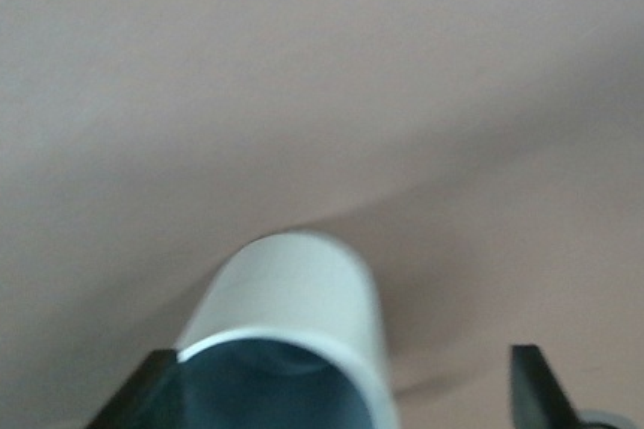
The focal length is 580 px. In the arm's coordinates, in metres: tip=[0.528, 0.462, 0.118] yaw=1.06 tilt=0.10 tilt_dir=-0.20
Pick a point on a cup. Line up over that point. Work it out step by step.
Cup: pixel (289, 393)
Going straight down, the gripper lands at: (355, 223)
Gap right in the image: about -0.030 m
Gap up in the image: about -0.064 m
Image right, in the arm's axes = (cos(yaw), sin(yaw)) = (cos(1.06), sin(1.06)) = (0.489, 0.872)
Image up, in the arm's axes = (-sin(yaw), cos(yaw)) = (-0.872, 0.489)
Move = gap right * image right + gap up * image up = -0.030 * (0.489, 0.872) + (-0.064) * (-0.872, 0.489) = (0.041, -0.057) m
Target = tip + move = (0.528, 0.462) + (0.041, -0.057) = (0.569, 0.405) m
Distance to move = sqrt(0.041^2 + (-0.057)^2) = 0.070 m
Lined up before moving (within 0.02 m)? 0.070 >= 0.02, so no
